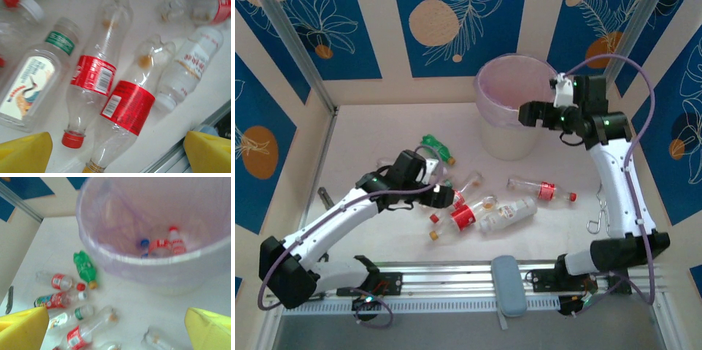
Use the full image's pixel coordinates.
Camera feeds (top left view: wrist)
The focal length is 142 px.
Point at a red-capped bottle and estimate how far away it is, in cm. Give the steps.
Location: (92, 83)
Opposite edges: (76, 65), (113, 79)
Apparent size = sqrt((113 - 76)^2 + (79 - 65)^2) = 40 px
Real size ≈ 5.6 cm
Depth = focal length * real size / apparent size = 142 * 5.6 / 40 = 19.9 cm
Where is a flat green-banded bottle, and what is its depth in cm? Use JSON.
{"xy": [32, 86], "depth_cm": 16.7}
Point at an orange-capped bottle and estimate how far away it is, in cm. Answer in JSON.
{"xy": [126, 111], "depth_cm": 19.8}
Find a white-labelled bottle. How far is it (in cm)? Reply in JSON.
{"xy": [187, 68], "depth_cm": 25.6}
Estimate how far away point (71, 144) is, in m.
0.192
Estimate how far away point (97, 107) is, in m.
0.208
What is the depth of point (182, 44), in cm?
33.4
